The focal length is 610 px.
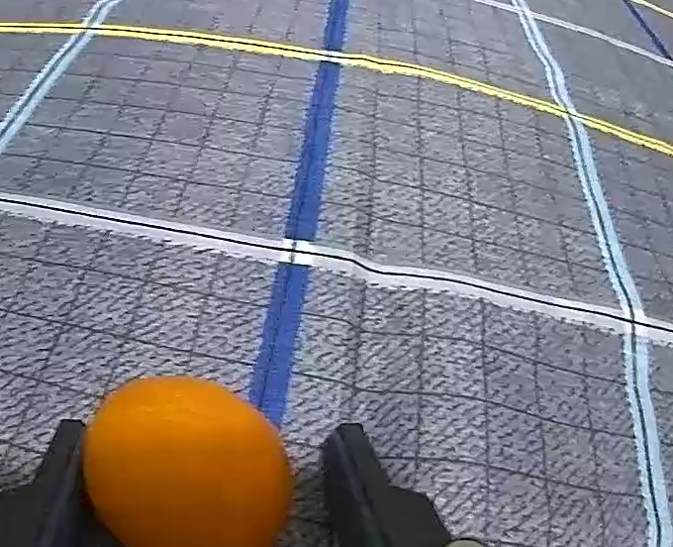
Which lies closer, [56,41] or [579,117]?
[56,41]

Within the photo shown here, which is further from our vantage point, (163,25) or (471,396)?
(163,25)

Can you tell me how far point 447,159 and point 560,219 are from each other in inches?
1.70

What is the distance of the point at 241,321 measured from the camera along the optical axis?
0.146 metres

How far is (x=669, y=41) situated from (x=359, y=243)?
31.7cm

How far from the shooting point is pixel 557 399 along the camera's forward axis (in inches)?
5.77

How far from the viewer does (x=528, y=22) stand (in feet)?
0.987

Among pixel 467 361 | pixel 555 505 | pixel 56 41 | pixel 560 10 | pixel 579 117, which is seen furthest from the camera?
pixel 560 10

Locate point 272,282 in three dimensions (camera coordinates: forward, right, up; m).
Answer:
(0.155, -0.016, -0.002)

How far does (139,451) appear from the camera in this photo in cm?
9.2

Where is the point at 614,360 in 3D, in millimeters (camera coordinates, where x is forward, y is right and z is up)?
(158, 80, -23)

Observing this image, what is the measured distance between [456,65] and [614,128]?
0.075 m

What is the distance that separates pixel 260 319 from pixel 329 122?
8.7cm

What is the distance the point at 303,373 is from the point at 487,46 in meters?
0.200

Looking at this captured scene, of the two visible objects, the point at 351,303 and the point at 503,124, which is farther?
the point at 503,124

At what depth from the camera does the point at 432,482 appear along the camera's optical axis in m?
0.127

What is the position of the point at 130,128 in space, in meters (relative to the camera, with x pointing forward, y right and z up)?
(0.188, -0.067, 0.048)

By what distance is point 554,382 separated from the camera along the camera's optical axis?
0.492ft

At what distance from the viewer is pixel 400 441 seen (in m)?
0.132

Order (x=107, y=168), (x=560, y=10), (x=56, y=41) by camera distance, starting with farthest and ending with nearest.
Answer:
(x=560, y=10) > (x=56, y=41) > (x=107, y=168)

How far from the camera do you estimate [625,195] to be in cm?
21.1

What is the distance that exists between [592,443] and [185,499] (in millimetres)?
102

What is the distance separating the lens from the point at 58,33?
0.739 ft
